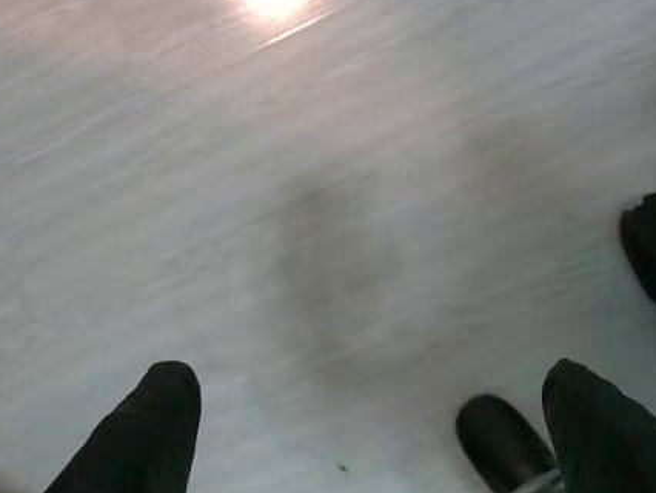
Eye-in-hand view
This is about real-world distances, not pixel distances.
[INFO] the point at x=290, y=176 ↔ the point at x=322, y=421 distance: 25.0 centimeters
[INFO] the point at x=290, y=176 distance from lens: 65.8 centimeters
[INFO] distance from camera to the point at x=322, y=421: 61.6 centimeters
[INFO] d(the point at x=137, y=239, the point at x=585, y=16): 50.7 centimeters
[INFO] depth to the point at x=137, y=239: 68.2 centimeters
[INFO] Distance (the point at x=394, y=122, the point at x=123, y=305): 34.4 centimeters
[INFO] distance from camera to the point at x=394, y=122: 64.4 centimeters
